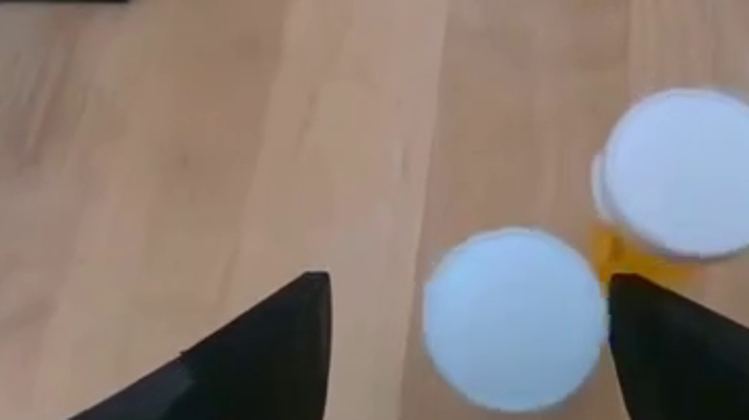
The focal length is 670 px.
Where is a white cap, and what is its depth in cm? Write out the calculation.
Pixel: (514, 294)
Edge pixels: (423, 319), (605, 319)
Span in pixels = 605 − 423 = 182 px
Actual span ≈ 2.5 cm
Distance = focal length × actual span / span in pixels = 670 × 2.5 / 182 = 9.2 cm
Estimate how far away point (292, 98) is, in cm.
18.1
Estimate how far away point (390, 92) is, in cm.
17.6
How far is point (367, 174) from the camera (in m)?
0.170
